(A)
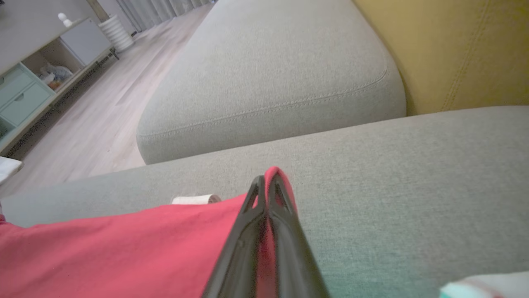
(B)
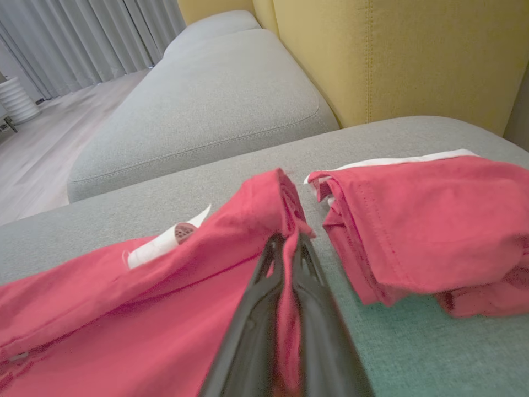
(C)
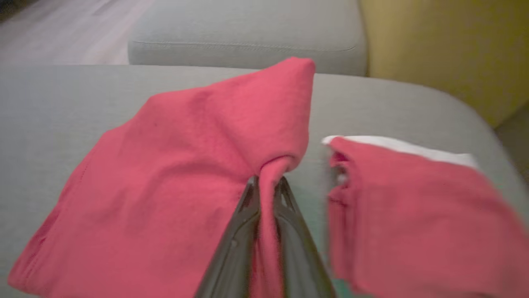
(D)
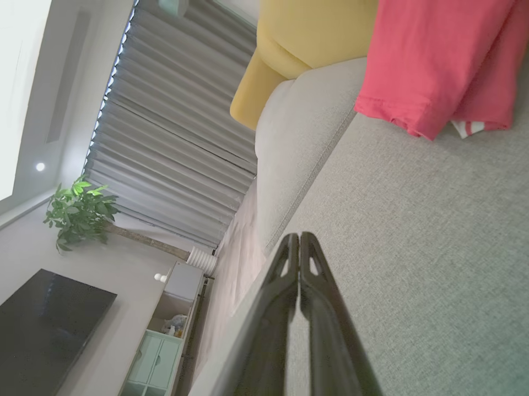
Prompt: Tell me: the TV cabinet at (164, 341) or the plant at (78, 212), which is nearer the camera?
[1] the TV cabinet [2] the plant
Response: 1

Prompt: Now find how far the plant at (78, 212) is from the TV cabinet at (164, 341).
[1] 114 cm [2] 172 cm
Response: 2

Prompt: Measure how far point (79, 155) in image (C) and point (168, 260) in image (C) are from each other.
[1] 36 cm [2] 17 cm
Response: 2

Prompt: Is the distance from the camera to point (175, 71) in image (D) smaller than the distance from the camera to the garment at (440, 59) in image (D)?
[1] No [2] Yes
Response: 1

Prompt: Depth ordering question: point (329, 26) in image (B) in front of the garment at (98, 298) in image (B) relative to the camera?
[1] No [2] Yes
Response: 1

